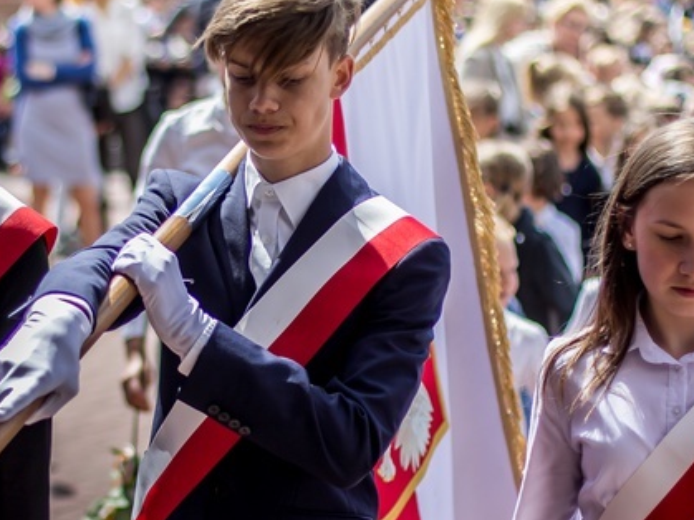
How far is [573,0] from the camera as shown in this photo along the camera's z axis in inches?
826

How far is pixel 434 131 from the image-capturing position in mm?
7367

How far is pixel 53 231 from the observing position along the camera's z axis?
5.39 metres

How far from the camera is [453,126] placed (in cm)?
737

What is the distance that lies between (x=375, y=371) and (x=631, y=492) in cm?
61

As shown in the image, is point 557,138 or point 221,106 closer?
point 221,106

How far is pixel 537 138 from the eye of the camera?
46.1 ft

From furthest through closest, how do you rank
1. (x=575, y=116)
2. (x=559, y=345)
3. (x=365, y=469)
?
(x=575, y=116) > (x=559, y=345) > (x=365, y=469)

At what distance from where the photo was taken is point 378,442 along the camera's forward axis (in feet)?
14.7

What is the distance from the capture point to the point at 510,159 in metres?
10.9

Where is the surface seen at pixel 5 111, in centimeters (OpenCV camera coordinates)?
(-315, -137, 2838)

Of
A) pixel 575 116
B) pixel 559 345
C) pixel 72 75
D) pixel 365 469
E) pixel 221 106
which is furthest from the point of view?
pixel 72 75

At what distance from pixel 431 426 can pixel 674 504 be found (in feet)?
6.19

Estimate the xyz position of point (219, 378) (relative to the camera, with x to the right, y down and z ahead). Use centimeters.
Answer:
(-18, 17, 430)

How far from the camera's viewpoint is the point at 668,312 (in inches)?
201

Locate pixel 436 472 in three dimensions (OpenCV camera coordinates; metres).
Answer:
(0.19, 0.46, 6.71)

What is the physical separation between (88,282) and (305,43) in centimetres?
53

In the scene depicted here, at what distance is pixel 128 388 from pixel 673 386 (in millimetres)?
3996

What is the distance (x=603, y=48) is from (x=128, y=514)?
41.3 feet

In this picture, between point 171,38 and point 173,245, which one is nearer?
point 173,245

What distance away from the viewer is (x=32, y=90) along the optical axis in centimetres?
2101

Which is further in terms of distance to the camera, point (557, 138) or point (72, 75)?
point (72, 75)

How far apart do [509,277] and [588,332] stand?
13.2 feet
